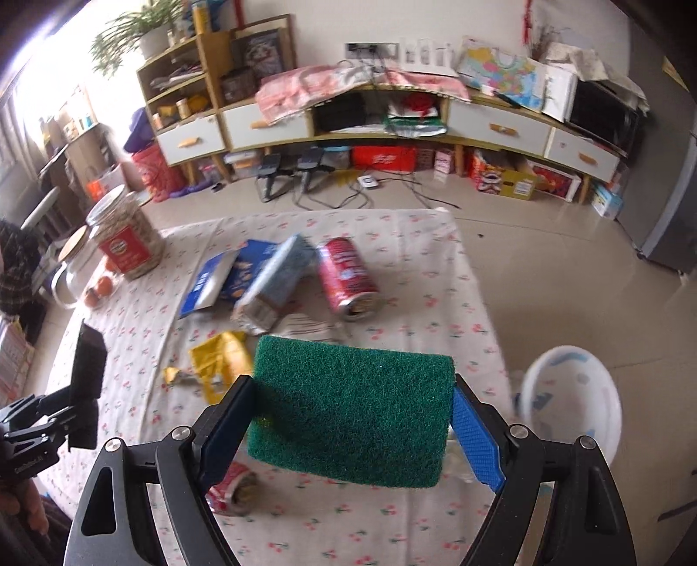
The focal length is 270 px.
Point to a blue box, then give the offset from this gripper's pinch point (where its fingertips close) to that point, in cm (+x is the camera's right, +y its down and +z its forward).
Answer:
(231, 281), offset (-14.7, -6.7, 17.8)

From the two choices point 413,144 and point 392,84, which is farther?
point 413,144

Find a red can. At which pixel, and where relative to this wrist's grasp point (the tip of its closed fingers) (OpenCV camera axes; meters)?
[348,279], offset (-0.003, -0.063, 0.131)

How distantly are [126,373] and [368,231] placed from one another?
15.59 inches

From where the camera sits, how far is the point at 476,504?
0.569 feet

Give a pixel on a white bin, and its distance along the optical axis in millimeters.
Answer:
(570,409), 297 millimeters

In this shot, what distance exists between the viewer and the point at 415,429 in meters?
0.094

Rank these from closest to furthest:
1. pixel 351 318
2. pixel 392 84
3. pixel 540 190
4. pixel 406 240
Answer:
pixel 351 318
pixel 406 240
pixel 392 84
pixel 540 190

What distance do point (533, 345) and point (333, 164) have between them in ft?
3.357

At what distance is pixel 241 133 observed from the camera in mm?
898

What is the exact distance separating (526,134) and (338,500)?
128.0cm

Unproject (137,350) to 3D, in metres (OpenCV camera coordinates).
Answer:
(-0.292, 0.060, 0.279)

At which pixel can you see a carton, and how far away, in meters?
(275, 287), 0.267 meters

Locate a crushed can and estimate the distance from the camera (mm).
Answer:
[231,487], 160 mm

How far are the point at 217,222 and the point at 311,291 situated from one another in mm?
244

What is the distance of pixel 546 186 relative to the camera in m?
0.959

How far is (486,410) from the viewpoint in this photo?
8.0cm

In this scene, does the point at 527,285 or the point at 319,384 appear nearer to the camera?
the point at 319,384

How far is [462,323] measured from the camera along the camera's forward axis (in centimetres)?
28.4

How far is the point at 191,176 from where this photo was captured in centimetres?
111.3

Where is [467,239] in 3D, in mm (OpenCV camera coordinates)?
(386, -220, 806)

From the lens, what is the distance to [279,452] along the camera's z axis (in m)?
0.096

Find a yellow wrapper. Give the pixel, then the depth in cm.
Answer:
(221, 362), 26.0 cm
